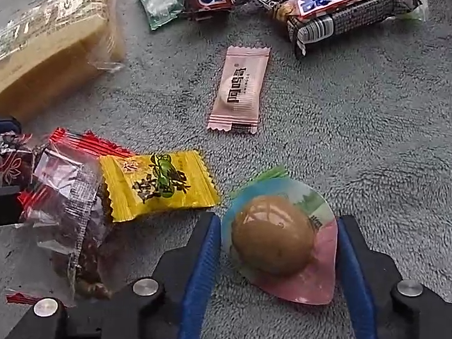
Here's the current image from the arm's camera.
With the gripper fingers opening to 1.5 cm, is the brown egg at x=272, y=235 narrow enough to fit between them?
Nope
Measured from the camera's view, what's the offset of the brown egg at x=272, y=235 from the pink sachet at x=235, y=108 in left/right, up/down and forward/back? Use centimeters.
Right by 1.6 cm / down by 4.4 cm / back by 4.7 cm
